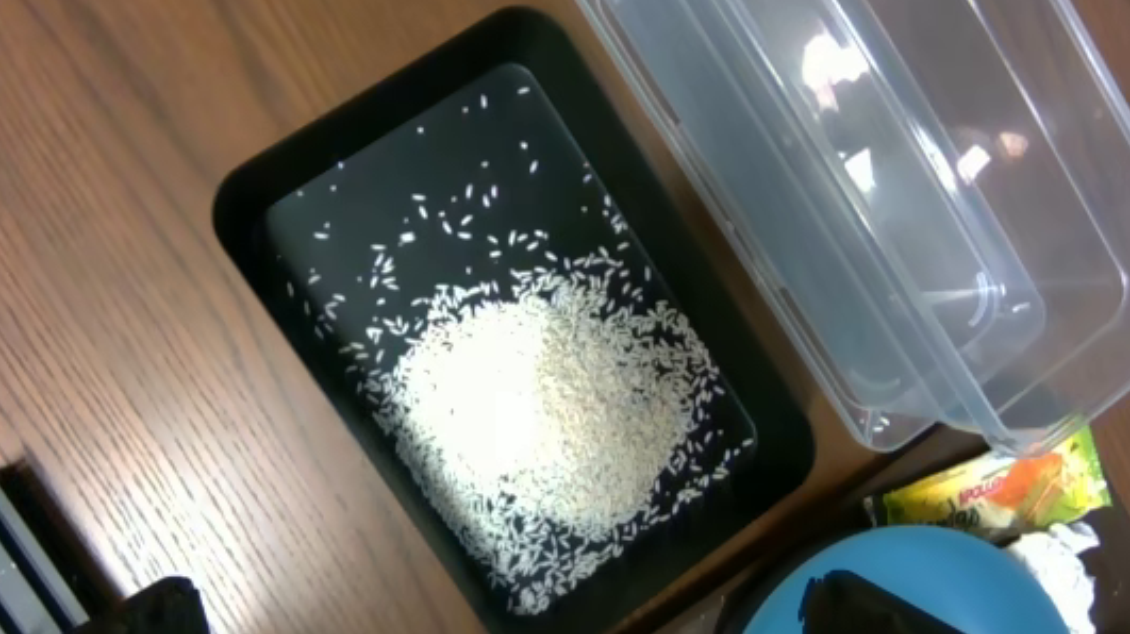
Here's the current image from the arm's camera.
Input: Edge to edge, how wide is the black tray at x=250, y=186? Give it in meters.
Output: 0.199
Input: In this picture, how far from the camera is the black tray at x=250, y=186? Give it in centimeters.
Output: 32.7
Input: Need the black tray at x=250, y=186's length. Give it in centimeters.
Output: 29.1
